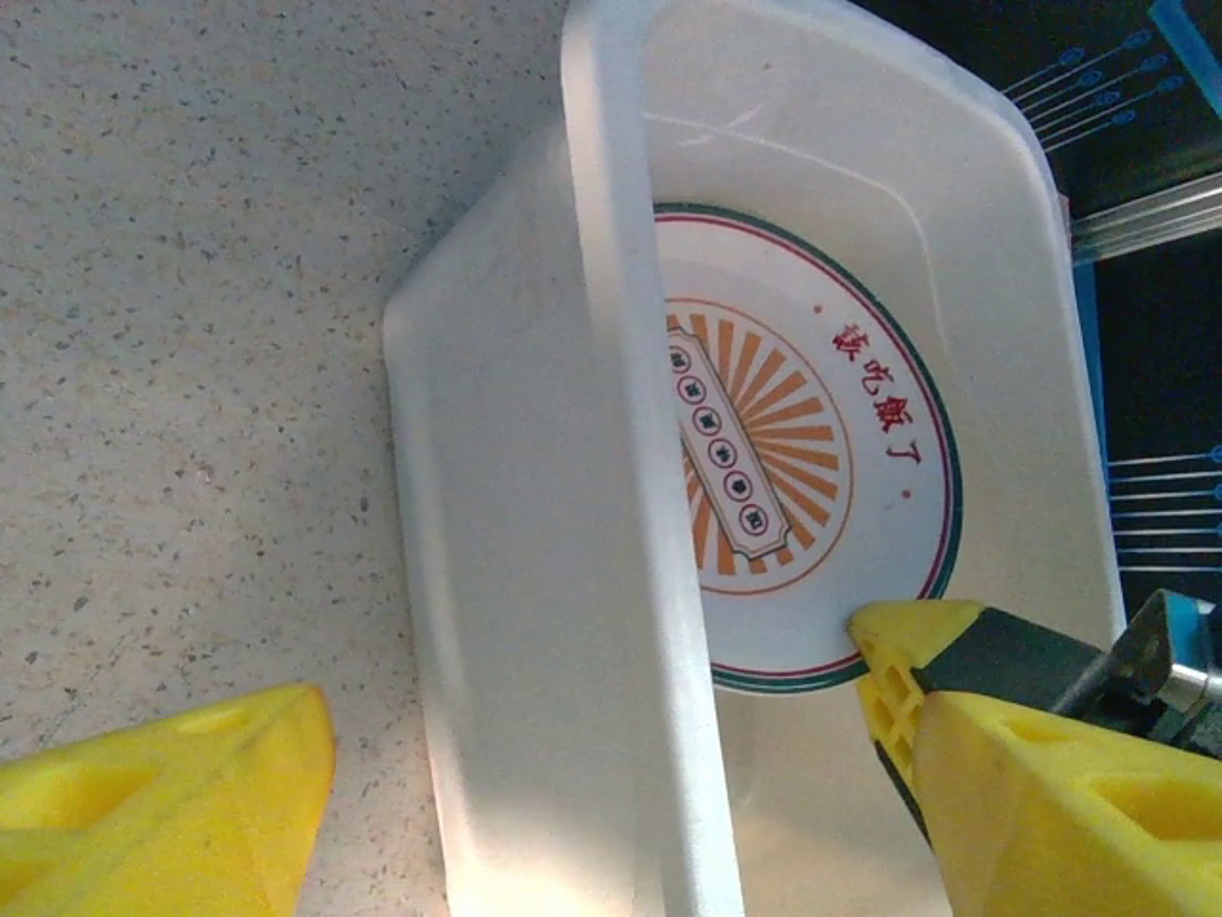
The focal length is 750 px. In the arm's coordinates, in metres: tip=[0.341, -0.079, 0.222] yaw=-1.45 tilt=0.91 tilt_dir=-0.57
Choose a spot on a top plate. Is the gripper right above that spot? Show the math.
Top plate: pixel (802, 440)
Where the gripper would land: (236, 641)
Gap right in the picture ≈ 0.160 m
Gap up in the picture ≈ 0.074 m
Picture right, in the arm's axes = (cos(yaw), sin(yaw)) = (cos(-1.45), sin(-1.45)) = (0.121, -0.993)
Picture up, in the arm's axes = (-sin(yaw), cos(yaw)) = (0.993, 0.121)
Move = gap right · picture right + gap up · picture up = 0.160 · (0.121, -0.993) + 0.074 · (0.993, 0.121) = (0.093, -0.150) m
Goal = tip + move = (0.341, -0.079) + (0.093, -0.150) = (0.434, -0.229) m
Distance to move = √(0.093² + (-0.150)²) = 0.176 m
Lined up (within 0.02 m)? 0.176 ≥ 0.02, so no
